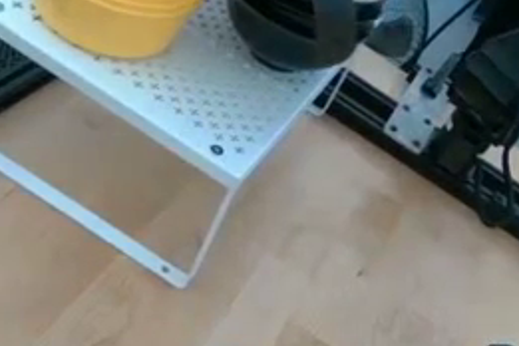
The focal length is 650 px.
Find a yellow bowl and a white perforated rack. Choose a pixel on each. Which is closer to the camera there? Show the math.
Yellow bowl: pixel (110, 30), depth ≈ 40.1 cm
White perforated rack: pixel (197, 94), depth ≈ 44.3 cm
Compare the depths: 40.1 < 44.3
Closer to the camera: yellow bowl
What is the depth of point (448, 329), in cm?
60.9
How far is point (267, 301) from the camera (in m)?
0.54
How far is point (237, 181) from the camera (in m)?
0.41
